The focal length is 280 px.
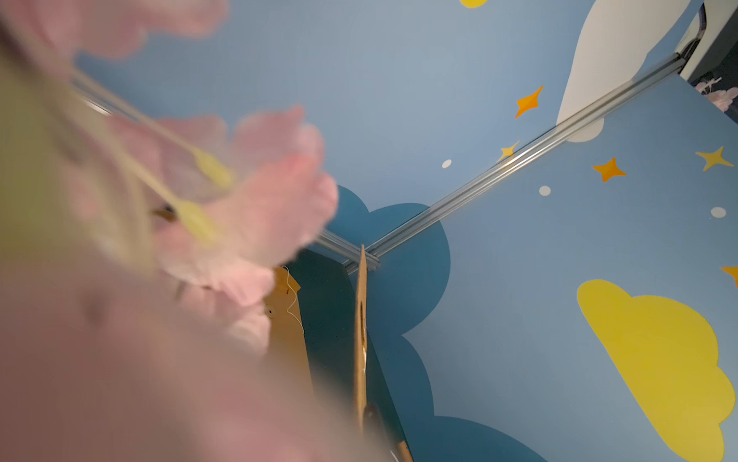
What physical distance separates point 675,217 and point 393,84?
66.0cm

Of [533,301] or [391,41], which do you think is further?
[533,301]

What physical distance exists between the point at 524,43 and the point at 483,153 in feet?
0.802

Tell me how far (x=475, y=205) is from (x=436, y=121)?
32.4cm

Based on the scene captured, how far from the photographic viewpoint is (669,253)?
613mm

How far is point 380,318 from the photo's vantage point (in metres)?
0.828

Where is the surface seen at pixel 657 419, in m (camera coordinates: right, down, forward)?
(0.565, 0.344, 0.547)

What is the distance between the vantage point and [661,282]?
0.605m

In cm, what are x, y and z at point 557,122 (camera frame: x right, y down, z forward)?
(45.8, -24.3, 72.4)

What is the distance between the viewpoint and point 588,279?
65.4 cm

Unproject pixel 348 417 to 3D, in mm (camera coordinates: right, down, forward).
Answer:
(-42, 342, 523)

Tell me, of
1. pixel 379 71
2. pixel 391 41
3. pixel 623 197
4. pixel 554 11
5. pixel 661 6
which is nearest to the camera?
pixel 391 41

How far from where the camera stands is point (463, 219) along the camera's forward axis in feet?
2.644

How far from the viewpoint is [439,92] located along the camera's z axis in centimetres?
50.7

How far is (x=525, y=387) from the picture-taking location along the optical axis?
0.644 m

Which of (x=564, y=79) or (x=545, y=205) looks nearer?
(x=564, y=79)

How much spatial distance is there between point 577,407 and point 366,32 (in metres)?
0.778

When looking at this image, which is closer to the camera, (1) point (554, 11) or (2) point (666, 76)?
(1) point (554, 11)

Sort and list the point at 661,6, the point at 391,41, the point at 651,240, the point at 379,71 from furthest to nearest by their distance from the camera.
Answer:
the point at 651,240 → the point at 661,6 → the point at 379,71 → the point at 391,41

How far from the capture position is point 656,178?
65.7 centimetres

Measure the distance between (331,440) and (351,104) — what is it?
52.1 cm

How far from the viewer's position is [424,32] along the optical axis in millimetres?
409

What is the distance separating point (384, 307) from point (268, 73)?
639mm
